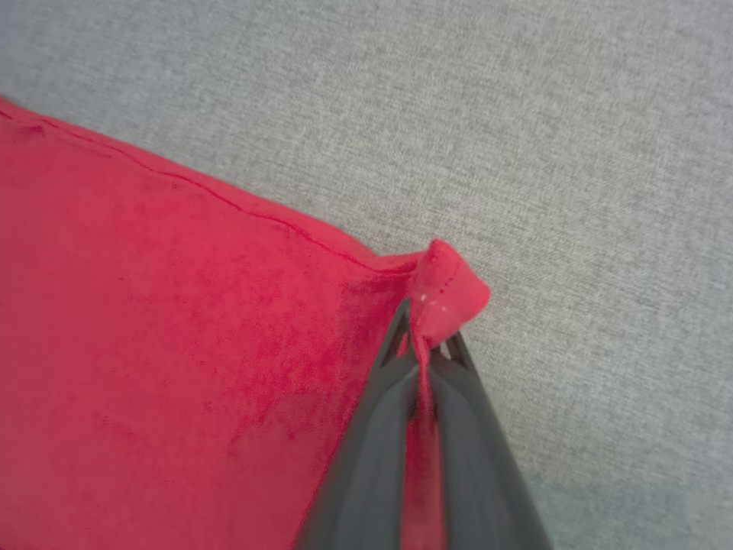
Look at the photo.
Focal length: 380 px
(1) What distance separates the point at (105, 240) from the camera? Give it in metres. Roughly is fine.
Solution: About 0.14 m from the camera.
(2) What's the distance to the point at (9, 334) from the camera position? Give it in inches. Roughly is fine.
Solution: 5 in.
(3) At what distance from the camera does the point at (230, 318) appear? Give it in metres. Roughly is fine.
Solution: It's roughly 0.13 m from the lens.
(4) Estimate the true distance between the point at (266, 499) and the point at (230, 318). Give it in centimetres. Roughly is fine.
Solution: Close to 6 cm.
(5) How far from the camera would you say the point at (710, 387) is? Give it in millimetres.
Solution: About 106 mm.
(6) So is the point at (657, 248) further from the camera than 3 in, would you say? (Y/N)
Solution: Y
